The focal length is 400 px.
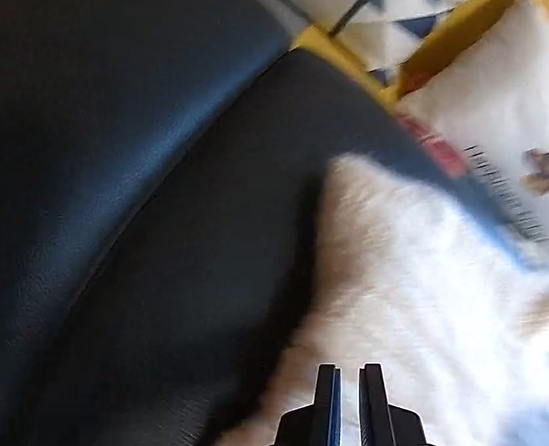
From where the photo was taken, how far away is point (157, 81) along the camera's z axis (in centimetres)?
18.0

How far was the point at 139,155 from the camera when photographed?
0.16 m

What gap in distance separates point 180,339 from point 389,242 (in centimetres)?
9.3

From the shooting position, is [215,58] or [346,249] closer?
[346,249]

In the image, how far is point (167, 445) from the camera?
0.12 meters

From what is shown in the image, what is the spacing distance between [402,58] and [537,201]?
0.35 metres

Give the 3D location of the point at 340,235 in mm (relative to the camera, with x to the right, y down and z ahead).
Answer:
(27, 5, 164)

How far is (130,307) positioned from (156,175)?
58 mm

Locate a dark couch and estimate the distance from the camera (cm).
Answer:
(25, 133), 13.7 cm

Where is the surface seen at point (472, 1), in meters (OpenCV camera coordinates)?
(0.319, -0.400, 0.561)

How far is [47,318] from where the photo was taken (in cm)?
12.0

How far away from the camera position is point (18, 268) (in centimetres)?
11.9

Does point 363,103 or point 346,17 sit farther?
point 346,17

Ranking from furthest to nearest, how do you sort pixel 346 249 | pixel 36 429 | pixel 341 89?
1. pixel 341 89
2. pixel 346 249
3. pixel 36 429

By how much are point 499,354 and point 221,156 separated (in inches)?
7.14

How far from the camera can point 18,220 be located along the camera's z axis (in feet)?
0.41

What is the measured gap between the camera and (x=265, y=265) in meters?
0.17

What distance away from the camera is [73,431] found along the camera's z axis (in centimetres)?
10.6
